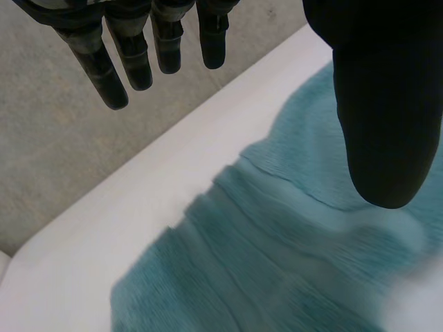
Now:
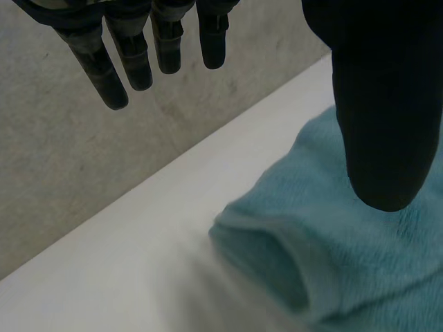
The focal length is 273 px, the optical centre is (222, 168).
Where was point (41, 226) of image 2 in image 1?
[89, 164]
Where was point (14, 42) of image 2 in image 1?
out of view
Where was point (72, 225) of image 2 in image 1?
[117, 163]
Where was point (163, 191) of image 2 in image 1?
[210, 122]
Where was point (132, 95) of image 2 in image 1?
hidden
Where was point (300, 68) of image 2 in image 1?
out of view
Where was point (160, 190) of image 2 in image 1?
[206, 122]
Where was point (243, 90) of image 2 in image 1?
[283, 16]
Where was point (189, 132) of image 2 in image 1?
[227, 64]
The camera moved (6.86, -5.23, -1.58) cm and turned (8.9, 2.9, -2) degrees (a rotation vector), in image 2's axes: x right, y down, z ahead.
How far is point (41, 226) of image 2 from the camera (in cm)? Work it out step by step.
In image 1: (89, 164)
Lens distortion: small
Corrected for the turn = (89, 164) rotated by (-8.9, -2.9, 2) degrees = (70, 202)
Shift in x = 70 - 41 = 29 px
Pixels from centre = 70 - 222 = -152 px
Depth = (focal length * move right - pixels from centre * move ahead) / shift = (273 * 6.86 - (-152) * (-1.58)) / 29 = (1872.78 - 240.16) / 29 = 1632.62 / 29 = 56.3 cm
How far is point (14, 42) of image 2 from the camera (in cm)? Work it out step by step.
In image 1: out of view, so can't triangulate
Estimated depth ≈ 49.7 cm
